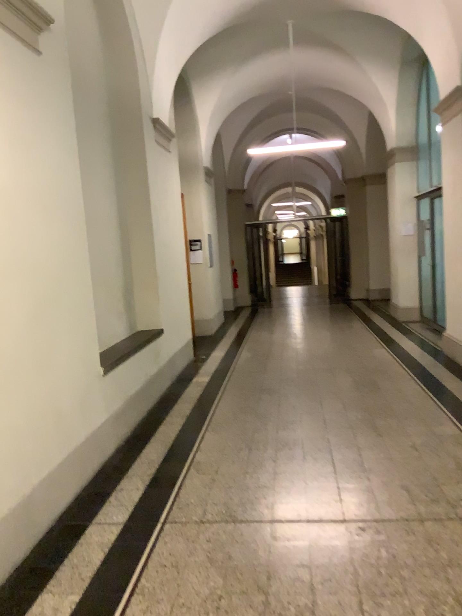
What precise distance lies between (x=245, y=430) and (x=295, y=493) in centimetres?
116

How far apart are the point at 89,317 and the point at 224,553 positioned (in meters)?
1.91

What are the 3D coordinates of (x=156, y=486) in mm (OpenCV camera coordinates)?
(-488, 1225, 3385)

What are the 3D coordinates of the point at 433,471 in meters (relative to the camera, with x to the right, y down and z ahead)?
(1.30, 1.09, 3.28)

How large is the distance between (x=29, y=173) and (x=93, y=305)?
5.58ft

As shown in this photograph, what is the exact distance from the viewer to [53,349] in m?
3.10

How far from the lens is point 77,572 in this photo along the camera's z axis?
2.48 metres

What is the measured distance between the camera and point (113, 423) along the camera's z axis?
4055 mm

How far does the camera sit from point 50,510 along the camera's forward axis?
2.95m

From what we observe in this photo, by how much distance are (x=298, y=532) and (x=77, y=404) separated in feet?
5.41

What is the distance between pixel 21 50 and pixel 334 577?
126 inches

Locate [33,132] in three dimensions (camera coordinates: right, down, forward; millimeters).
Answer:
(-1143, -984, 2975)

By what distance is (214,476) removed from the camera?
3449mm

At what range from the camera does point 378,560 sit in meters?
2.42

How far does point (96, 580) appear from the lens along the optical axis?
2.41 meters

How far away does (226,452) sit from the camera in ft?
12.6

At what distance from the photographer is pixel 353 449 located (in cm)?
371

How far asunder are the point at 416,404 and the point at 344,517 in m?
2.09
